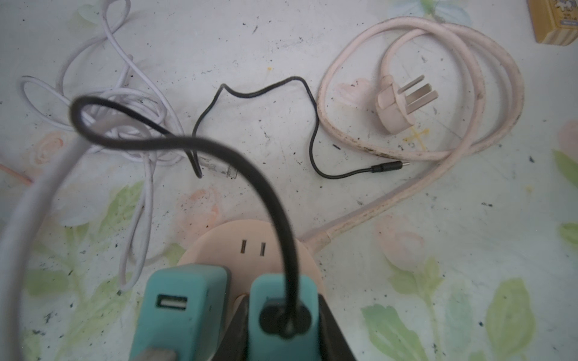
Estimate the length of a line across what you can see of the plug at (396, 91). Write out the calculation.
Physical size ~ 3.8 cm
Opposite edges: (384, 76), (413, 112)
Apparent size = sqrt((413 - 384)**2 + (112 - 76)**2) = 46 px
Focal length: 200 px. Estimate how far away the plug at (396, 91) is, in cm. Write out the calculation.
Depth = focal length * physical size / apparent size = 200 * 3.8 / 46 = 16.5 cm
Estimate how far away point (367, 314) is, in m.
0.146
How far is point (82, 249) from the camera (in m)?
0.161
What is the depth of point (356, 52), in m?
0.204
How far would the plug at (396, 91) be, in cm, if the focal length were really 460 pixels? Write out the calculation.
Depth = focal length * physical size / apparent size = 460 * 3.8 / 46 = 38.0 cm
